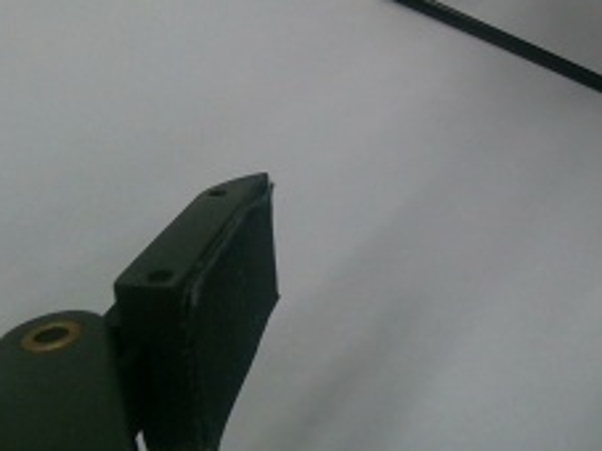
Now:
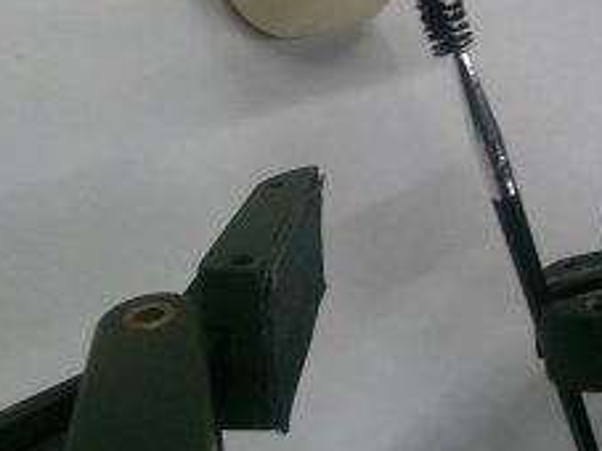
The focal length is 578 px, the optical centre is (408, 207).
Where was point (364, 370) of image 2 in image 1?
[498, 93]
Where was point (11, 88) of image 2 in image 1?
out of view
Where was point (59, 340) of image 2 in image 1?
[274, 105]
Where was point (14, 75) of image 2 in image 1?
out of view
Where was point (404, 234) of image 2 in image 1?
[496, 3]
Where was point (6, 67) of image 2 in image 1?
out of view
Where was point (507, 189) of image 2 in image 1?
moved
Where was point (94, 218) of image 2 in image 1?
[264, 34]
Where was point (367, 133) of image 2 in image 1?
out of view
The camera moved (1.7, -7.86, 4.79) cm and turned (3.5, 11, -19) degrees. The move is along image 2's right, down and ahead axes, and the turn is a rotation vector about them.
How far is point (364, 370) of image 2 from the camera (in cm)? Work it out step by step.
In image 1: (498, 93)
Lens distortion: small
Corrected for the turn = (498, 93) rotated by (-3.5, -11, 19) degrees = (414, 147)
Disparity in y = 147 − 370 = -223 px
Pixels from centre = 147 − 207 = -60 px
Depth = (focal length × move down − pixels from centre × move ahead) / disparity = (578 × (-7.86) − (-60) × 4.79) / (-223) = (-4543.08 − (-287.4)) / (-223) = -4255.68 / (-223) = 19.1 cm
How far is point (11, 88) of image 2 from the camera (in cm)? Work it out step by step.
In image 1: out of view, so can't triangulate
Depth by eye ≈ 17.1 cm
